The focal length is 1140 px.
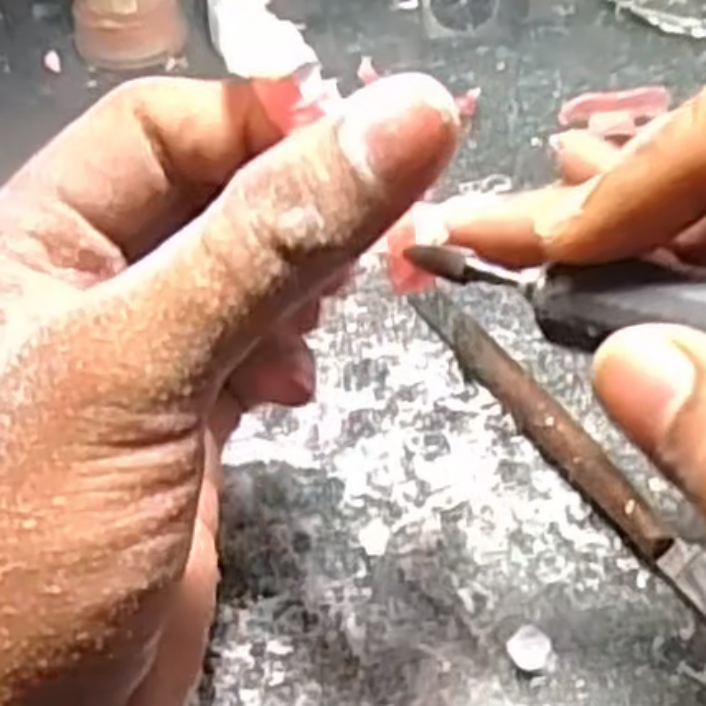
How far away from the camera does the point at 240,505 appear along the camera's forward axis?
0.29m

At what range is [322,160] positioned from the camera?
174 millimetres

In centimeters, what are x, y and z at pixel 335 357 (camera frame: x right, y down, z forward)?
(-0.5, 0.1, 33.0)

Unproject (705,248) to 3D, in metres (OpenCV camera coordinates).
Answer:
(0.054, -0.016, 0.175)

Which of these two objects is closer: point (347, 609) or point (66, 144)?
point (66, 144)

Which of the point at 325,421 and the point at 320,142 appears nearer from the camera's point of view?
the point at 320,142

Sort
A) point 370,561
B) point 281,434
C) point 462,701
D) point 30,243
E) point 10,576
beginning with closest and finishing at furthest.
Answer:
point 10,576 < point 30,243 < point 462,701 < point 370,561 < point 281,434

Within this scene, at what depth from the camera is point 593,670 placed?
0.835 ft

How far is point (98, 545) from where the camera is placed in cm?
16.5

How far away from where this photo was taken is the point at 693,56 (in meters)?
0.43

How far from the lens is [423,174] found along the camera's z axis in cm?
17.4

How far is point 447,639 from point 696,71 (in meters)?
0.26

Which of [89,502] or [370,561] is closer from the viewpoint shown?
[89,502]

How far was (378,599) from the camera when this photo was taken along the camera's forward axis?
272 millimetres

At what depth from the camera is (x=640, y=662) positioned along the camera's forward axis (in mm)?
254

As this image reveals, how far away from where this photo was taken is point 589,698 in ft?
0.82

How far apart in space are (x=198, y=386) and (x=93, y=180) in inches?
2.16

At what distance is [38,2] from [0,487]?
381 mm

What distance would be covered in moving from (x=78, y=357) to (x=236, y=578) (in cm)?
12.5

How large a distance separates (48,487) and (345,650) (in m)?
0.12

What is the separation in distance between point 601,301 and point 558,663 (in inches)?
4.75

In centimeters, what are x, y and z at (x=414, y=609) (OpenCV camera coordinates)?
(1.5, 6.1, 26.9)

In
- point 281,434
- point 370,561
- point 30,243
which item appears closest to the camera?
point 30,243
